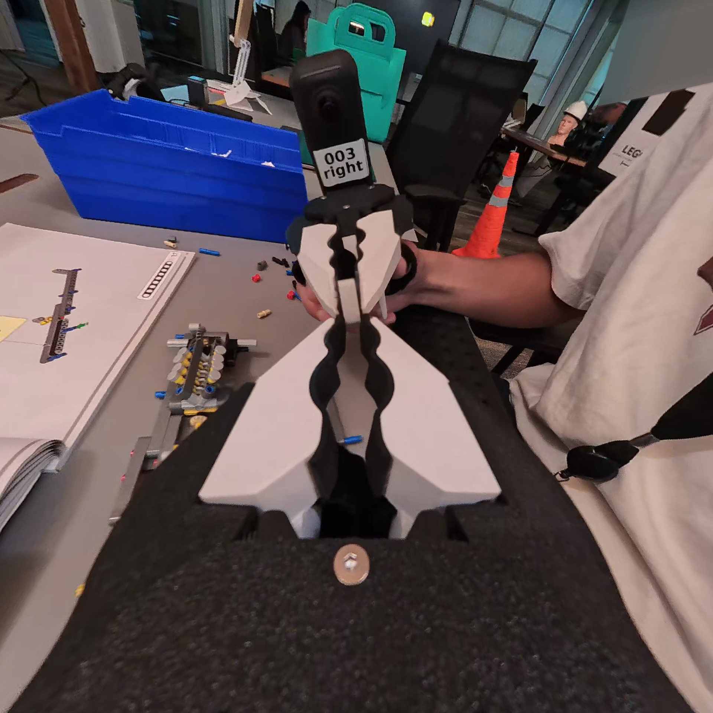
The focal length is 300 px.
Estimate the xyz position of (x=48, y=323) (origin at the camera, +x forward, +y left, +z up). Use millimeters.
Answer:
(254, 262, 28)

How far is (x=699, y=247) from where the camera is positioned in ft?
0.750

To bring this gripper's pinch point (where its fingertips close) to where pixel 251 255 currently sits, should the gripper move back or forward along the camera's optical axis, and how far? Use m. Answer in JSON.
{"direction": "forward", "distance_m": 0.251}

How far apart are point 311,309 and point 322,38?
1163 mm

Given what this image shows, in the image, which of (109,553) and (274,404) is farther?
(274,404)

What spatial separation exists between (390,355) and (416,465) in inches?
1.87

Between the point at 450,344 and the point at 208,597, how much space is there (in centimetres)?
31.5

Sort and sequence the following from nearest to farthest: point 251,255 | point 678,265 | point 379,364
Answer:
point 379,364, point 678,265, point 251,255

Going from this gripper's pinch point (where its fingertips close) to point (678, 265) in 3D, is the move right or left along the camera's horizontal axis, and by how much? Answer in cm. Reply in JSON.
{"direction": "right", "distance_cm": 25.5}

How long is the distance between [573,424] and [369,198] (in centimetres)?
26.8

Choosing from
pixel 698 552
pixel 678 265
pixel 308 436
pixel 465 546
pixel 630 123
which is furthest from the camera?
pixel 630 123

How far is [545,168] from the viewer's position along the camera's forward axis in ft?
11.568

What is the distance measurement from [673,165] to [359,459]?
0.376 meters

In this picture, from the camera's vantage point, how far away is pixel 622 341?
0.257 metres

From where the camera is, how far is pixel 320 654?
4.1 centimetres

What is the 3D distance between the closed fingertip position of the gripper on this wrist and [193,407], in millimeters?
145

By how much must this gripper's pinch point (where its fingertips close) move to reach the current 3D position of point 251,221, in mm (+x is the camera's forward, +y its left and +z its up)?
(259, 145, 171)

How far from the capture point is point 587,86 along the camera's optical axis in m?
4.725

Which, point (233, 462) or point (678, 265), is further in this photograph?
point (678, 265)

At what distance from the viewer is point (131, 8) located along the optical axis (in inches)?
138.59

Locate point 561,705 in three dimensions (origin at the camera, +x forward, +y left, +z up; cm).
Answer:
(3.7, -2.5, -4.3)

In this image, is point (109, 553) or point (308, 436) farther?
point (308, 436)

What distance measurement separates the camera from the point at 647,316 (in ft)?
0.812

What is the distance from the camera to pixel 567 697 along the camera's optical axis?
0.038 metres

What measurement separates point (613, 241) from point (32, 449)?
1.671 ft

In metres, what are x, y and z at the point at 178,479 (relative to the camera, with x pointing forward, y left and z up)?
(0.067, 0.040, -0.028)

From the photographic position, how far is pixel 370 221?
0.656ft
